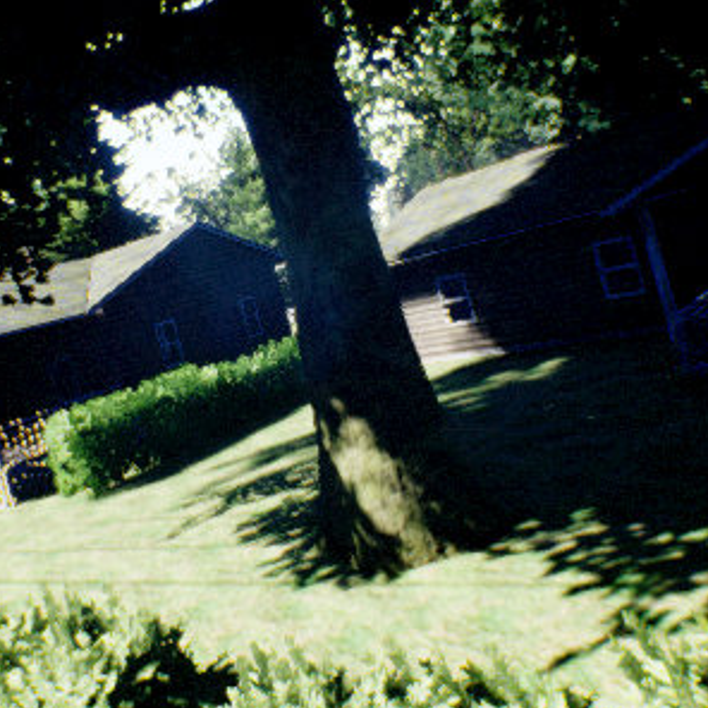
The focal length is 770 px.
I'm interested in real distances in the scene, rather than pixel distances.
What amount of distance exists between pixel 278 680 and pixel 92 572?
25.5 ft

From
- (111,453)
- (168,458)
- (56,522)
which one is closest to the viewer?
(56,522)

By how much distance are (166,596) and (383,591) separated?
3415mm

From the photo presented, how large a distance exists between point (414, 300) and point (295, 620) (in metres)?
16.9

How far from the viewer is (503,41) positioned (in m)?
33.0

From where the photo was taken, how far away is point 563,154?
25294 mm

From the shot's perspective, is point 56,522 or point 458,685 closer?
point 458,685

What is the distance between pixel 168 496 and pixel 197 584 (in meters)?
5.78

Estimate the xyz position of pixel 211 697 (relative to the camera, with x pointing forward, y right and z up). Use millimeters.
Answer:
(7384, -1382, -3181)

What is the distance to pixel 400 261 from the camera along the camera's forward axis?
2381cm

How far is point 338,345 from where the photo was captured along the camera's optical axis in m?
10.0

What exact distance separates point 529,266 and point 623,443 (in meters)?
10.5

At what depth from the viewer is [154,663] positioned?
6.59 metres

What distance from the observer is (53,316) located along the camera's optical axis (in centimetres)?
2100

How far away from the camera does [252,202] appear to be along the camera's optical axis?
221 feet

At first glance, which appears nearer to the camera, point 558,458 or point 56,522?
point 558,458

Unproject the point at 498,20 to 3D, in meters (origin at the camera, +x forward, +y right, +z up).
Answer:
(31.98, 5.92, 14.10)

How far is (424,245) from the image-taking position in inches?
933

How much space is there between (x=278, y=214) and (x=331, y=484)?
3779 millimetres

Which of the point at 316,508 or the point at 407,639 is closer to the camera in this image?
the point at 407,639

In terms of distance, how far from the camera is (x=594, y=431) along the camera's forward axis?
46.2 ft

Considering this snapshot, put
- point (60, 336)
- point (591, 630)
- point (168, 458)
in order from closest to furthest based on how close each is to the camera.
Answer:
point (591, 630) → point (168, 458) → point (60, 336)

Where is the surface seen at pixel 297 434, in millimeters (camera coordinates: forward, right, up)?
(19867, -1550, -1975)
